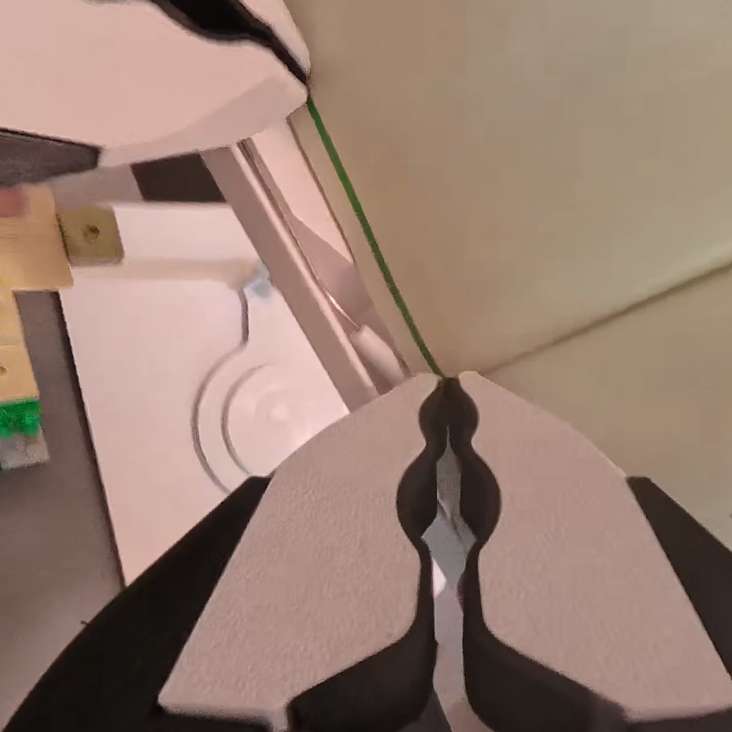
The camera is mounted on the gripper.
the depth at the point at (x=707, y=9) in cm? 10.0
the depth at the point at (x=493, y=255) in cm? 13.3
the depth at the point at (x=233, y=247) in cm? 32.7
the depth at the point at (x=213, y=62) in cm? 11.9
the depth at the point at (x=110, y=148) in cm? 10.9
the depth at the point at (x=591, y=526) in cm? 8.1
So how far away from us is the point at (x=78, y=707) in this picture in cm? 6.6
Estimate the true distance between the point at (x=591, y=526) and the point at (x=110, y=148). [cm] 9.6
